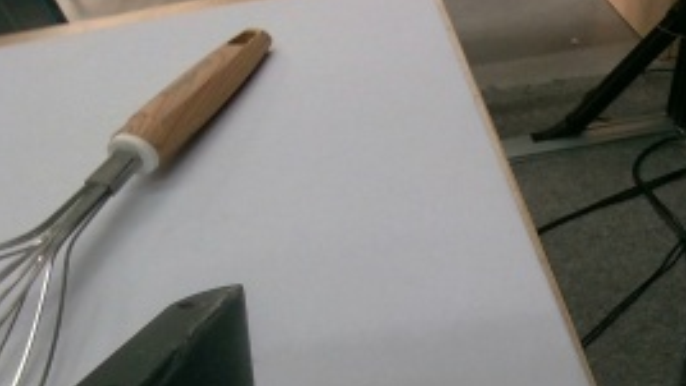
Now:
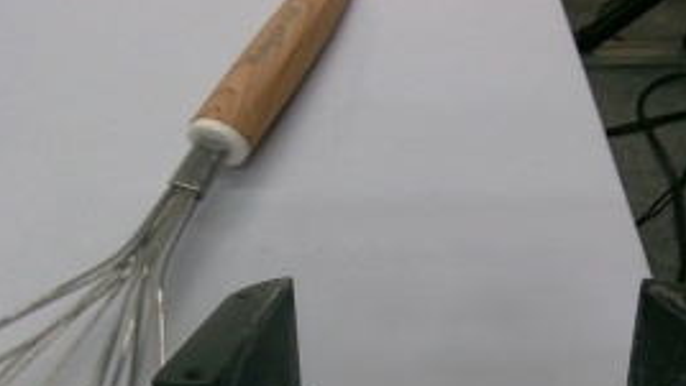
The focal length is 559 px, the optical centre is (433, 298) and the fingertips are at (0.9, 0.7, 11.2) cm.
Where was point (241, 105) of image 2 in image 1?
[150, 124]
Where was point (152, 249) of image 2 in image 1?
[55, 237]
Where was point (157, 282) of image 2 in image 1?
[58, 268]
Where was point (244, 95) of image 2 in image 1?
[153, 118]
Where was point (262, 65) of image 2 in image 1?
[173, 96]
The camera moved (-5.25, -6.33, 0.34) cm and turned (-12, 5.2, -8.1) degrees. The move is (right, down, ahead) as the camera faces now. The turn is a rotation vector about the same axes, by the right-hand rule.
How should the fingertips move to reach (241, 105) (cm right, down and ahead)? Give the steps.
In image 1: (150, 124)
Lens distortion: small
With the camera's turn undone = (150, 124) rotated by (12, -5.2, 8.1) degrees = (90, -80)
Shift in y = -80 - 105 = -185 px
Pixels from centre = -80 - 298 = -378 px
Depth = (focal length * move down - pixels from centre * move ahead) / shift = (559 * (-6.33) - (-378) * 0.34) / (-185) = (-3538.47 - (-128.52)) / (-185) = -3409.95 / (-185) = 18.4 cm
Right of the camera = (x - centre x) * depth / focal length = (241 - 433) * 18.4 / 559 = -6.3 cm
Down from the camera = (y - centre y) * depth / focal length = (105 - 298) * 18.4 / 559 = -6.4 cm
Offset = (right, down, depth) - fingertips = (-6.3, -6.4, 18.4) - (0.9, 0.7, 11.2) = (-7.2, -7.1, 7.2) cm
Would closing now pinch that exact spot? no
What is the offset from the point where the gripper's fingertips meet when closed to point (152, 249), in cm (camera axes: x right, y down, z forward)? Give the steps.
In image 1: (55, 237)
Lens distortion: small
With the camera's turn undone = (55, 237) rotated by (12, -5.2, 8.1) degrees = (-27, 40)
Shift in y = 40 - 249 = -209 px
Pixels from centre = 40 - 298 = -258 px
Depth = (focal length * move down - pixels from centre * move ahead) / shift = (559 * (-6.33) - (-258) * 0.34) / (-209) = (-3538.47 - (-87.72)) / (-209) = -3450.75 / (-209) = 16.5 cm
Right of the camera = (x - centre x) * depth / focal length = (152 - 433) * 16.5 / 559 = -8.3 cm
Down from the camera = (y - centre y) * depth / focal length = (249 - 298) * 16.5 / 559 = -1.4 cm
Offset = (right, down, depth) - fingertips = (-8.3, -1.4, 16.5) - (0.9, 0.7, 11.2) = (-9.2, -2.1, 5.3) cm
Would closing now pinch that exact spot? no
